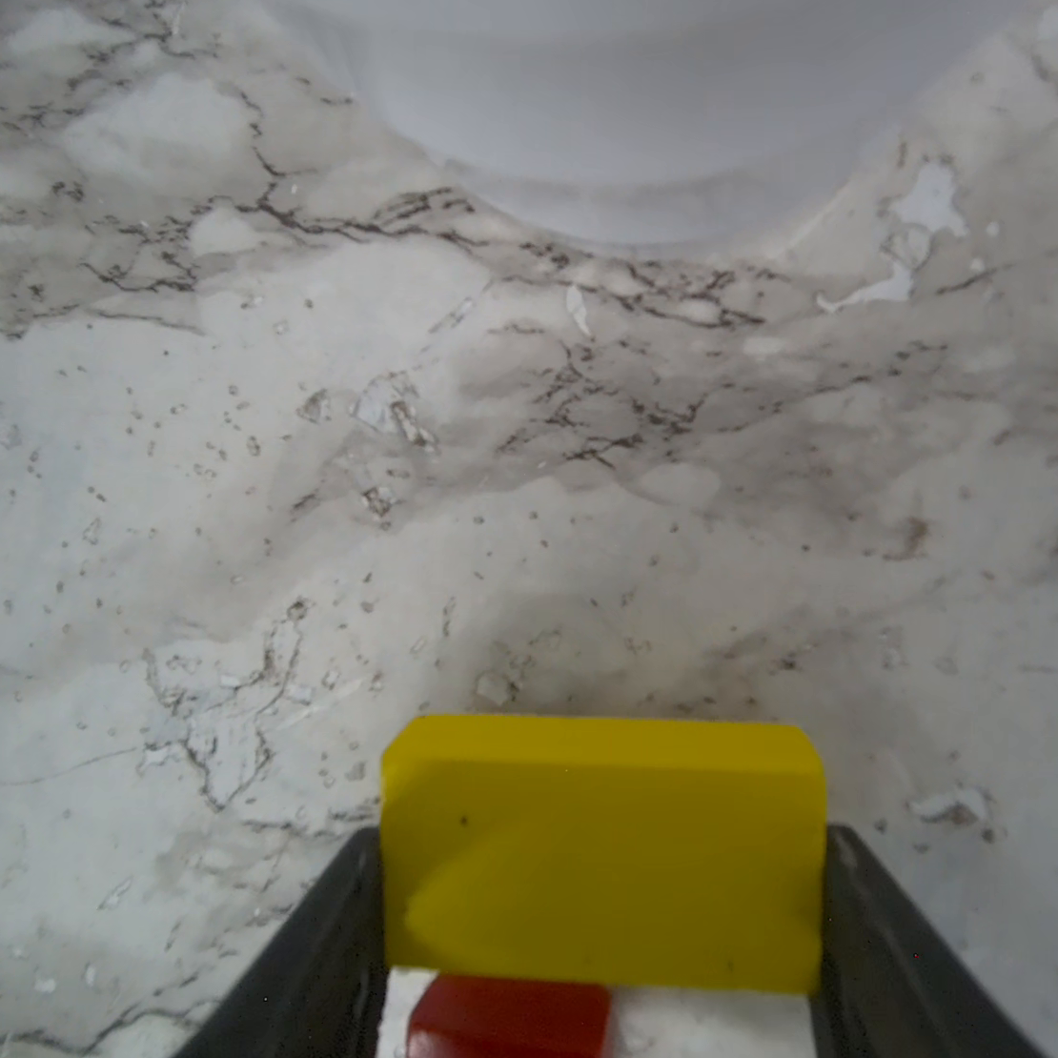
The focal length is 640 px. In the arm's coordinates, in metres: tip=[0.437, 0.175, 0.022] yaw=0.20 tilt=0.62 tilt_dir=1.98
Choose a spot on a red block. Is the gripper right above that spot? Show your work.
Red block: at (489, 1027)
Spot straight below the gripper: (590, 871)
Offset right in the image ≈ -0.015 m
Offset up in the image ≈ -0.022 m
Image right, in the arm's axes = (cos(yaw), sin(yaw)) = (cos(0.20), sin(0.20)) = (0.980, 0.199)
Image up, in the arm's axes = (-sin(yaw), cos(yaw)) = (-0.199, 0.980)
Move = offset right * image right + offset up * image up = -0.015 * (0.980, 0.199) + (-0.022) * (-0.199, 0.980) = (-0.010, -0.025) m
Target = tip + move = (0.437, 0.175) + (-0.010, -0.025) = (0.427, 0.150) m
Distance to move = sqrt((-0.010)^2 + (-0.025)^2) = 0.027 m
Lined up (within 0.02 m)? 0.027 >= 0.02, so no
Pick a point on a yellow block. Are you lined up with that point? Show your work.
Yellow block: at (610, 853)
Spot straight below the gripper: (590, 871)
Offset right in the image ≈ 0.004 m
Offset up in the image ≈ 0.006 m
Image right, in the arm's axes = (cos(yaw), sin(yaw)) = (cos(0.20), sin(0.20)) = (0.980, 0.199)
Image up, in the arm's axes = (-sin(yaw), cos(yaw)) = (-0.199, 0.980)
Move = offset right * image right + offset up * image up = 0.004 * (0.980, 0.199) + 0.006 * (-0.199, 0.980) = (0.003, 0.007) m
Target = tip + move = (0.437, 0.175) + (0.003, 0.007) = (0.440, 0.182) m
Distance to move = sqrt(0.003^2 + 0.007^2) = 0.008 m
Lined up (within 0.02 m)? 0.008 < 0.02, so yes
